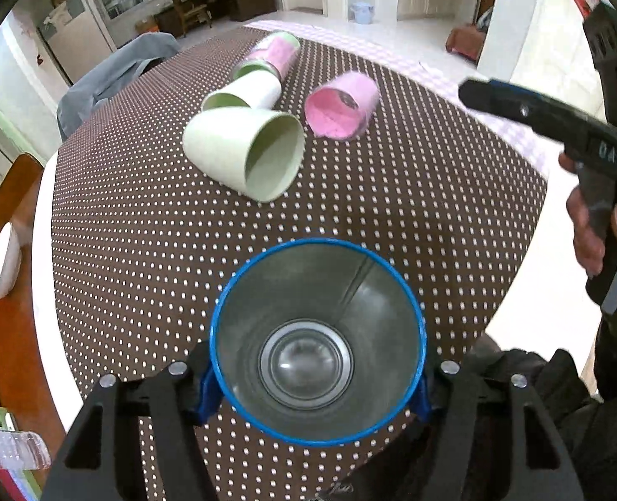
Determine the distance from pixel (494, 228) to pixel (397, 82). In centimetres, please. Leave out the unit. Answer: 25.1
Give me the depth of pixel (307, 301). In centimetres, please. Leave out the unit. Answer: 12.1
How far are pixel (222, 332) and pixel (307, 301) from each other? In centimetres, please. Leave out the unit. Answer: 4.5
